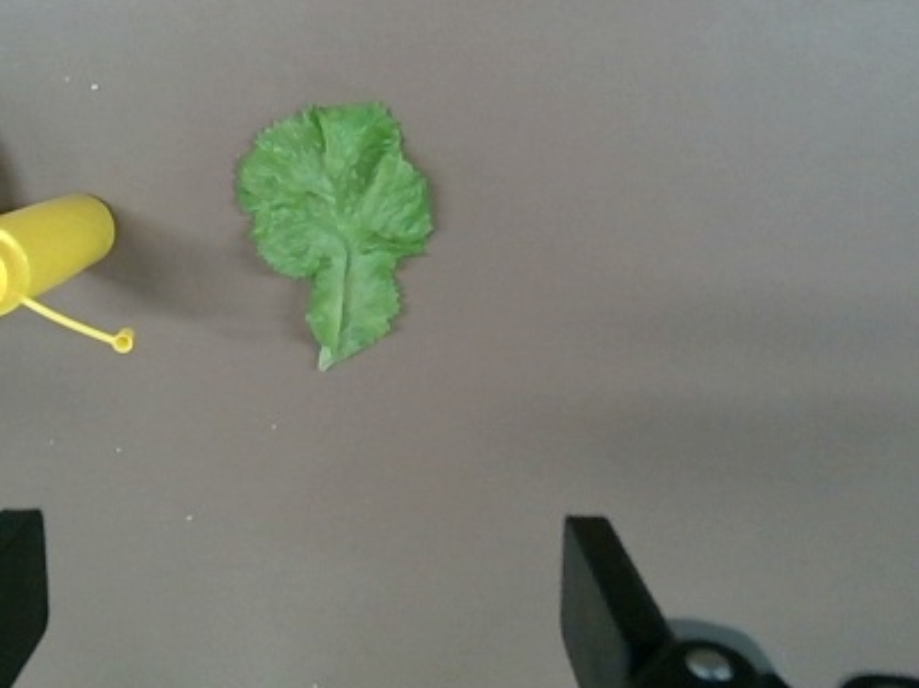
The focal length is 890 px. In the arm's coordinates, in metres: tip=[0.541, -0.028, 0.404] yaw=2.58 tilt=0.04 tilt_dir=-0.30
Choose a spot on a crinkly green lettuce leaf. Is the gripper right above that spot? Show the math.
Crinkly green lettuce leaf: pixel (338, 217)
Spot straight below the gripper: (370, 233)
Error right in the picture ≈ -0.019 m
Error up in the picture ≈ 0.010 m
Picture right, in the arm's axes = (cos(yaw), sin(yaw)) = (cos(2.58), sin(2.58)) = (-0.846, 0.533)
Picture up, in the arm's axes = (-sin(yaw), cos(yaw)) = (-0.533, -0.846)
Move = error right * picture right + error up * picture up = -0.019 * (-0.846, 0.533) + 0.010 * (-0.533, -0.846) = (0.011, -0.019) m
New position = tip + move = (0.541, -0.028) + (0.011, -0.019) = (0.552, -0.047) m
Length of the move = sqrt(0.011^2 + (-0.019)^2) = 0.022 m
Lined up (within 0.02 m)? 0.022 >= 0.02, so no
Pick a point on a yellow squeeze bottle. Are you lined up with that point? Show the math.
Yellow squeeze bottle: pixel (28, 254)
Spot straight below the gripper: (370, 233)
Error right in the picture ≈ -0.170 m
Error up in the picture ≈ 0.006 m (as if seen from straight overhead; perspective puts the point's pixel below the landing spot)
Picture right, in the arm's axes = (cos(yaw), sin(yaw)) = (cos(2.58), sin(2.58)) = (-0.846, 0.533)
Picture up, in the arm's axes = (-sin(yaw), cos(yaw)) = (-0.533, -0.846)
Move = error right * picture right + error up * picture up = -0.170 * (-0.846, 0.533) + 0.006 * (-0.533, -0.846) = (0.141, -0.096) m
New position = tip + move = (0.541, -0.028) + (0.141, -0.096) = (0.682, -0.124) m
Length of the move = sqrt(0.141^2 + (-0.096)^2) = 0.171 m
Lined up (within 0.02 m)? 0.171 >= 0.02, so no
